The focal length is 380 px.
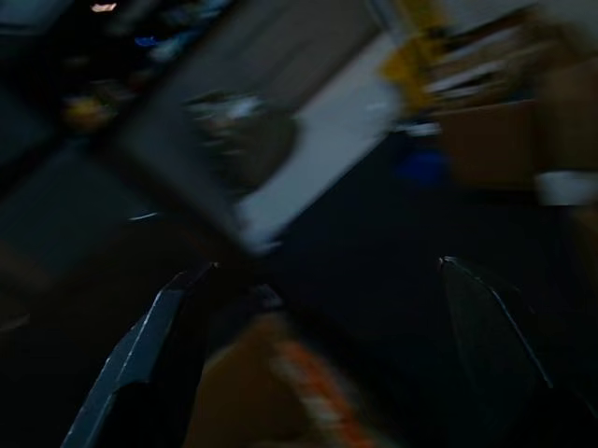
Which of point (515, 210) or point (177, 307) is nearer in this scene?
point (177, 307)

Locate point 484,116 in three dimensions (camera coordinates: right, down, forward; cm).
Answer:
(41.6, -23.2, 84.5)

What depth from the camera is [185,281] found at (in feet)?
0.299

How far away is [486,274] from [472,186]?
914 mm

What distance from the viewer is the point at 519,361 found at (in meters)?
0.072

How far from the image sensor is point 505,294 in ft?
0.268

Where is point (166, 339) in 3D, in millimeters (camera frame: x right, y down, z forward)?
(-26, 23, 74)

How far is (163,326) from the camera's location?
0.076m

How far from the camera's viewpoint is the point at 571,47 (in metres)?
0.855

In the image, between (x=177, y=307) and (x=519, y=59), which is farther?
(x=519, y=59)

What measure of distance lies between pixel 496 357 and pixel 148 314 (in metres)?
0.075

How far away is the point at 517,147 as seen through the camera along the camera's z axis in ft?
2.761

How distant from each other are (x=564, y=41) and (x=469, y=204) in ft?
1.391

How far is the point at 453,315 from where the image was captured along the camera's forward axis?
10.1cm

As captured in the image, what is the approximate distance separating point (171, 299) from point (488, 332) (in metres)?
0.070

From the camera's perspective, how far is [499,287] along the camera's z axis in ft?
0.276

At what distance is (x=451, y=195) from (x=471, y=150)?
0.127 m

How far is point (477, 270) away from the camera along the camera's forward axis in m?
0.094

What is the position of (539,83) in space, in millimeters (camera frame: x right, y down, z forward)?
(525, -298, 822)
